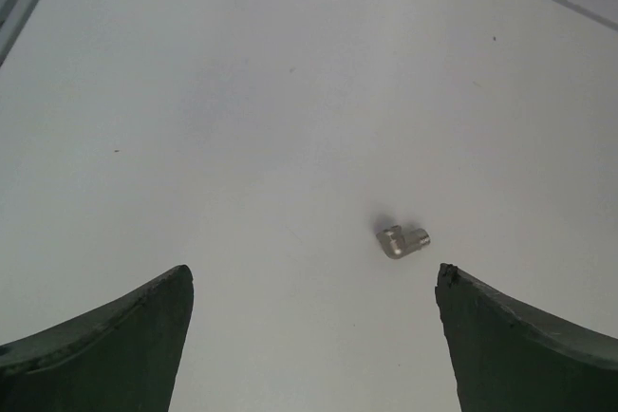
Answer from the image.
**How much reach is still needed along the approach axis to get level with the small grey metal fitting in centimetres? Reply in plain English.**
Roughly 16.0 centimetres.

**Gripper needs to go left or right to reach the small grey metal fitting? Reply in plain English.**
Easy: right.

